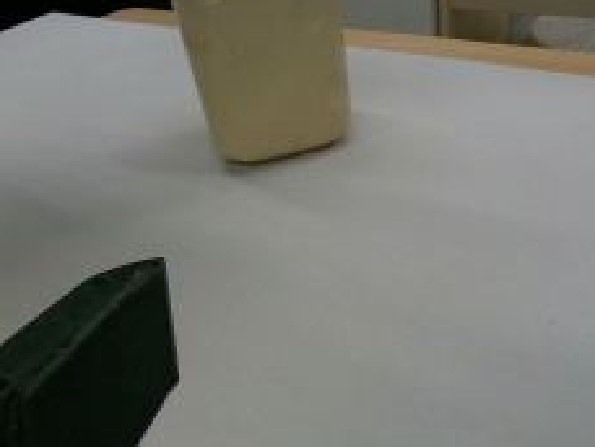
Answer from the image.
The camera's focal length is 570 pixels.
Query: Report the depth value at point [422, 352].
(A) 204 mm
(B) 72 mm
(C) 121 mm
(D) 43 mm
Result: (A) 204 mm
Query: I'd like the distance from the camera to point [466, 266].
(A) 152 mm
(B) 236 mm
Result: (B) 236 mm
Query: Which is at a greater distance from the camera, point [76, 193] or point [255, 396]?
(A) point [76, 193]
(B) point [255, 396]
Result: (A) point [76, 193]
